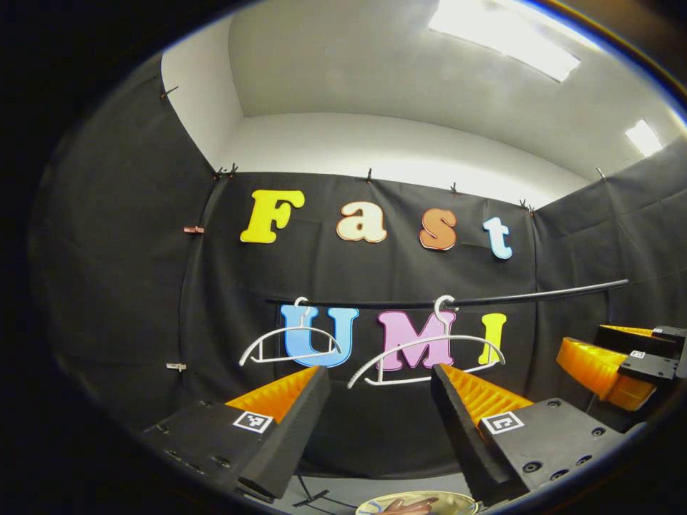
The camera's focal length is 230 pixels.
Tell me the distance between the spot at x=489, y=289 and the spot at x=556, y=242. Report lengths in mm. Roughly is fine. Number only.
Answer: 582
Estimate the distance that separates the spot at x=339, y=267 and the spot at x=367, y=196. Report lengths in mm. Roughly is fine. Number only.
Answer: 458
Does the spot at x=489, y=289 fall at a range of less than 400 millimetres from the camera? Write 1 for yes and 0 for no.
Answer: 0
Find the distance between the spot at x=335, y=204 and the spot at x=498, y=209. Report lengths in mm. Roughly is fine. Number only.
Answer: 959
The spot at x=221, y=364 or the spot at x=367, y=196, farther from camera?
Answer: spot at x=367, y=196
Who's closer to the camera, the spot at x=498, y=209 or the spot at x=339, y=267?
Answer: spot at x=339, y=267
